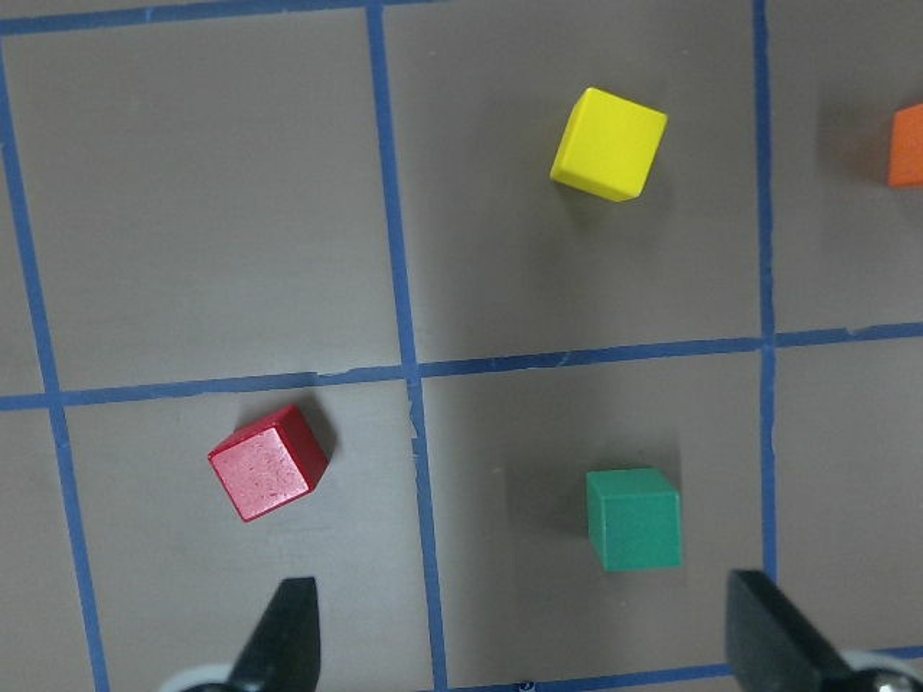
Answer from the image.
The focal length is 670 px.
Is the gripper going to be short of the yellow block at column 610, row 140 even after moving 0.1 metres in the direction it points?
Yes.

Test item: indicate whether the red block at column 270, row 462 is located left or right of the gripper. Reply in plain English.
My answer: left.

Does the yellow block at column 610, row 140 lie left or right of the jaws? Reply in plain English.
Hmm, right.

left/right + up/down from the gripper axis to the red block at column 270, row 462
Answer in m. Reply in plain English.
Shift 0.123 metres to the left and 0.029 metres down.

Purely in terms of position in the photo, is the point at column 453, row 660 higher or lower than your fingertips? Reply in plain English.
In the photo, the point at column 453, row 660 appears lower than the fingertips.

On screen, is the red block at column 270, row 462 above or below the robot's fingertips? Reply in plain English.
The red block at column 270, row 462 appears above the robot's fingertips in the image.

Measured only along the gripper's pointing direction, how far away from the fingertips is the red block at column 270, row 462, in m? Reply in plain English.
Approximately 0.214 metres.

